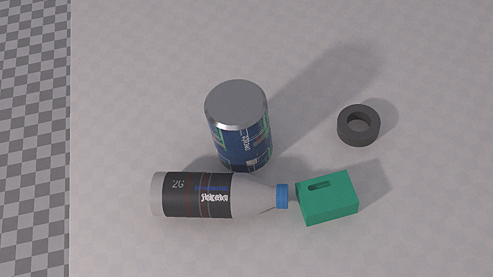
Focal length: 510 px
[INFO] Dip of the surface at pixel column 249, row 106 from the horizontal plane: 0 degrees
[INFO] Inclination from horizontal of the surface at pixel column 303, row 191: 0 degrees
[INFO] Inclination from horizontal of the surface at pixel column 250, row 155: 90 degrees
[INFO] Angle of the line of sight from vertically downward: 33 degrees
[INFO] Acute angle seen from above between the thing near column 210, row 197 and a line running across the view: 4 degrees
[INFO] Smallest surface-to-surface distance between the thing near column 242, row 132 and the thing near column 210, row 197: 1.5 cm
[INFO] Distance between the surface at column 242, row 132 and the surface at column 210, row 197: 8.6 cm
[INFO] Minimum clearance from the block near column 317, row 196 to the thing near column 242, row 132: 5.7 cm
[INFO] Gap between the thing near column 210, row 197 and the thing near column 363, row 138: 10.6 cm
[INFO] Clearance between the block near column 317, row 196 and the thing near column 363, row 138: 5.2 cm
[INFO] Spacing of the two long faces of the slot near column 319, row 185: 0.8 cm
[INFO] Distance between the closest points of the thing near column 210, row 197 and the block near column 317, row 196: 0.9 cm
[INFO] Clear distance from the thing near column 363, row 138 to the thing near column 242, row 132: 8.9 cm
